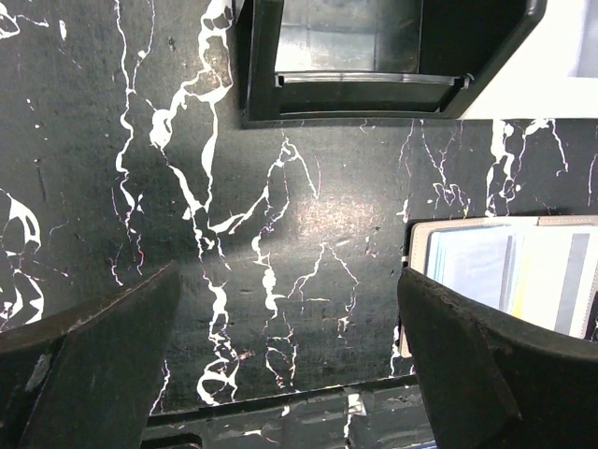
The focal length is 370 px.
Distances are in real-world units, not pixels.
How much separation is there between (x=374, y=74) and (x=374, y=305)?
0.156 metres

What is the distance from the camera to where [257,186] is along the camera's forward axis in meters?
0.220

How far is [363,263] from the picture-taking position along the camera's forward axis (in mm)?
250

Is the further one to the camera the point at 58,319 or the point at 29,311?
the point at 29,311

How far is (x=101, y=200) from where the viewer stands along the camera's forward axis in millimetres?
202

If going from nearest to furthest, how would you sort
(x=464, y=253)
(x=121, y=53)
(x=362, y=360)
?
1. (x=121, y=53)
2. (x=464, y=253)
3. (x=362, y=360)

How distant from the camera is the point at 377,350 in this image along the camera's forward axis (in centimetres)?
27.1

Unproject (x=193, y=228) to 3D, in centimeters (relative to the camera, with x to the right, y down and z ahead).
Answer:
(-5.8, 0.1, 21.8)

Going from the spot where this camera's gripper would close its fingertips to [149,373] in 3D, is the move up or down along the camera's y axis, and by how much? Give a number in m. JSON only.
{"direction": "down", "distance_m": 0.028}

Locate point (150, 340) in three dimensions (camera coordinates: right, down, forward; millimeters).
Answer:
(-46, 37, 118)

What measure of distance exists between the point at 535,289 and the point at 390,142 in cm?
16.3

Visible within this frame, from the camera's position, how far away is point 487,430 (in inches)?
3.16

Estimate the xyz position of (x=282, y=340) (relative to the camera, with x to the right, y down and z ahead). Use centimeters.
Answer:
(-0.7, 7.7, 25.1)

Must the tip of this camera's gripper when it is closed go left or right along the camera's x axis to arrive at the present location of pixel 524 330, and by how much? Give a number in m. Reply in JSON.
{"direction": "right", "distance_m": 0.055}

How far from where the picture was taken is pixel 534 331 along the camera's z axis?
0.082 m

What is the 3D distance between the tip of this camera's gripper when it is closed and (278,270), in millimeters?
88

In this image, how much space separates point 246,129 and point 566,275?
0.840ft

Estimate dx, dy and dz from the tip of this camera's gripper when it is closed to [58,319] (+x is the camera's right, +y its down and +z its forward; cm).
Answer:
(-5.5, 0.4, -6.1)

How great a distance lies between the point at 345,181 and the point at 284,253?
60 millimetres

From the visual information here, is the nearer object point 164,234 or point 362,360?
point 164,234

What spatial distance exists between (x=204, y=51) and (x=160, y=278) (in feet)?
0.428

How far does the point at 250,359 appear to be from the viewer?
249 millimetres

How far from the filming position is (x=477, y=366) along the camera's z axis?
8.4 centimetres

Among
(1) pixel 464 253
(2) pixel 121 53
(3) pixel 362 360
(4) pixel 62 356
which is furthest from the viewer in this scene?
(3) pixel 362 360

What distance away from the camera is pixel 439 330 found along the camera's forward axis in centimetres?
10.6

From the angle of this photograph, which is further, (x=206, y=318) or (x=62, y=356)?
(x=206, y=318)
